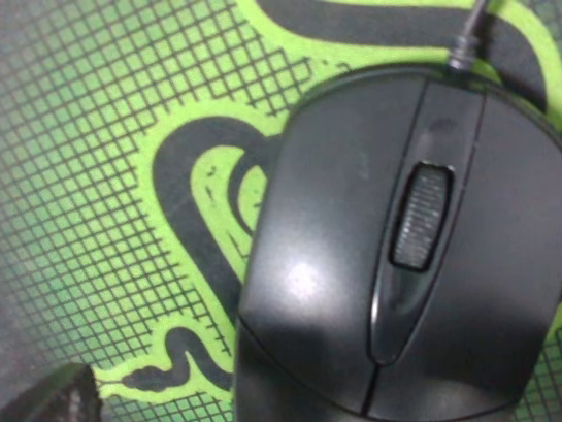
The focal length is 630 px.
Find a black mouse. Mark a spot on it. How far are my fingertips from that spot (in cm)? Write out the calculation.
Where the fingertips would meet: pixel (324, 405), depth: about 12.0 cm
Black mouse: pixel (320, 258), depth: about 11.6 cm
Forward = object depth - fingertip depth = 11.6 - 12.0 = -0.4 cm
Right of the fingertips: about -0.1 cm
Down from the fingertips: about -2.8 cm
Total distance = sqrt(forward^2 + right^2 + down^2) = sqrt((-0.4)^2 + (-0.1)^2 + (-2.8)^2) = 2.8 cm
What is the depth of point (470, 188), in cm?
11.2
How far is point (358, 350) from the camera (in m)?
0.116
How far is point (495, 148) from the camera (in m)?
0.112
